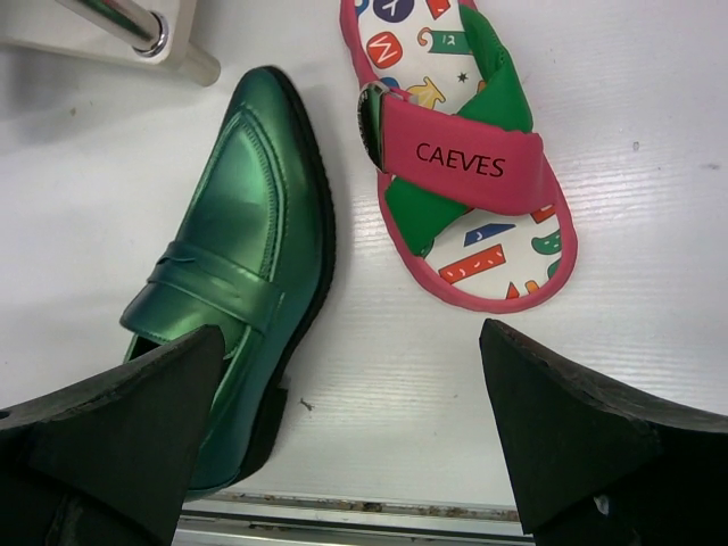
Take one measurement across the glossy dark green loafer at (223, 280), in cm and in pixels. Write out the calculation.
True size ≈ 10.7 cm
Opposite edges: (160, 258), (316, 313)
Apparent size = √((316 - 160)² + (313 - 258)²) = 165 px
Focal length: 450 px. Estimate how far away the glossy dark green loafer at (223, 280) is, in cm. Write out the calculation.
Distance from the camera = focal length × true size / apparent size = 450 × 10.7 / 165 = 29.2 cm
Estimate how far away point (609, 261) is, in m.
0.29
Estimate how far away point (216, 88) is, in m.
0.36
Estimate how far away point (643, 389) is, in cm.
28.5
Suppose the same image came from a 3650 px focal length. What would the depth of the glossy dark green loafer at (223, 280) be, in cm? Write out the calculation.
Distance from the camera = focal length × true size / apparent size = 3650 × 10.7 / 165 = 236.7 cm
